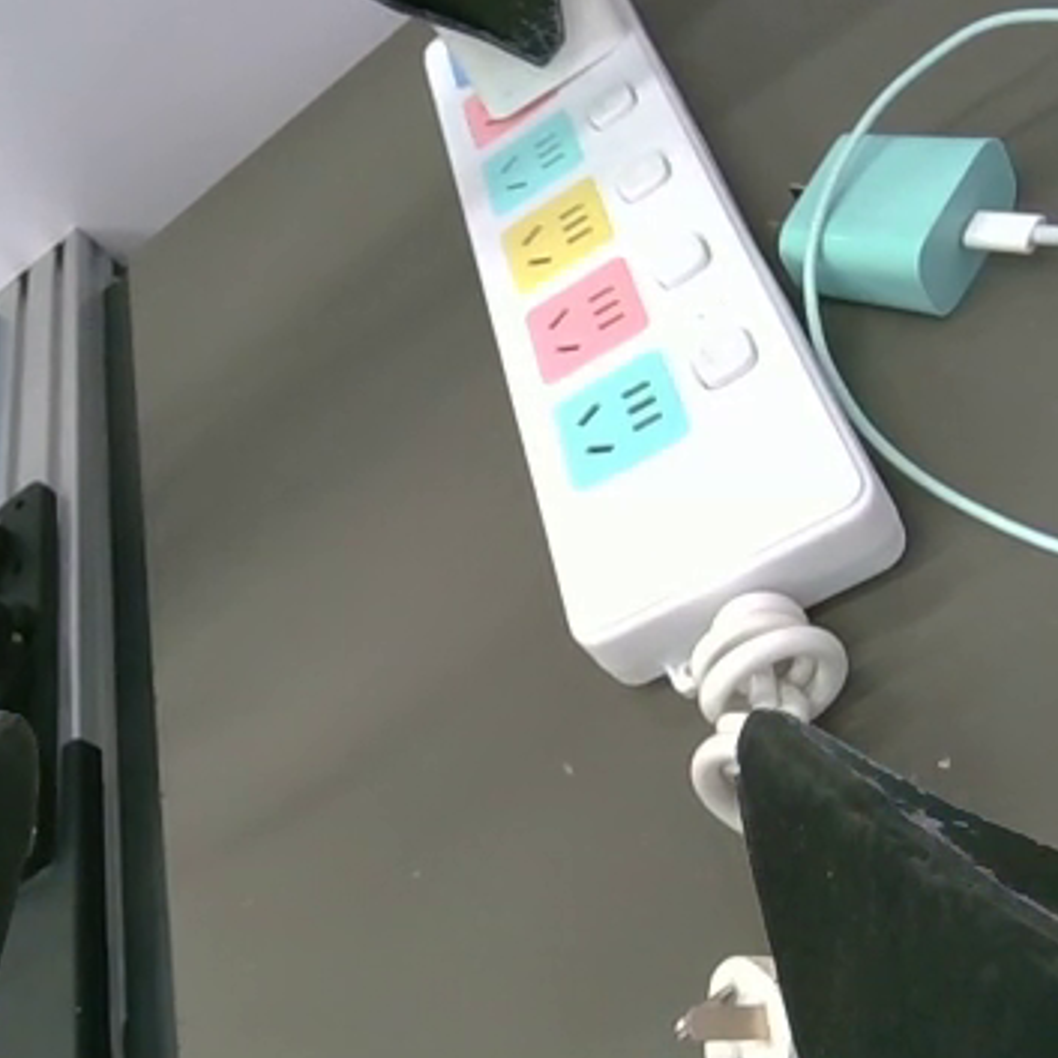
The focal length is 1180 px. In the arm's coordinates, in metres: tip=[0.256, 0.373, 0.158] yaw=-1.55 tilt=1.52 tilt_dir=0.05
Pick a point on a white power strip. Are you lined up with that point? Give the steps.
White power strip: at (699, 472)
Spot straight below the gripper: (740, 988)
Gap right in the image ≈ 0.016 m (as if seen from straight overhead; perspective puts the point's pixel left of the landing spot)
Gap up in the image ≈ 0.120 m
Image right, in the arm's axes = (cos(yaw), sin(yaw)) = (cos(-1.55), sin(-1.55)) = (0.021, -1.000)
Image up, in the arm's axes = (-sin(yaw), cos(yaw)) = (1.000, 0.021)
Move = gap right · image right + gap up · image up = 0.016 · (0.021, -1.000) + 0.120 · (1.000, 0.021) = (0.120, -0.013) m
Target = tip + move = (0.256, 0.373) + (0.120, -0.013) = (0.376, 0.360) m
Distance to move = √(0.120² + (-0.013)²) = 0.121 m
Lined up (within 0.02 m)? 0.121 ≥ 0.02, so no
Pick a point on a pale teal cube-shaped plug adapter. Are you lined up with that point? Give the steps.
Pale teal cube-shaped plug adapter: at (906, 202)
Spot straight below the gripper: (740, 988)
Gap right in the image ≈ 0.081 m
Gap up in the image ≈ 0.176 m
Image right, in the arm's axes = (cos(yaw), sin(yaw)) = (cos(-1.55), sin(-1.55)) = (0.021, -1.000)
Image up, in the arm's axes = (-sin(yaw), cos(yaw)) = (1.000, 0.021)
Move = gap right · image right + gap up · image up = 0.081 · (0.021, -1.000) + 0.176 · (1.000, 0.021) = (0.178, -0.077) m
Target = tip + move = (0.256, 0.373) + (0.178, -0.077) = (0.434, 0.296) m
Distance to move = √(0.178² + (-0.077)²) = 0.194 m
Lined up (within 0.02 m)? 0.194 ≥ 0.02, so no
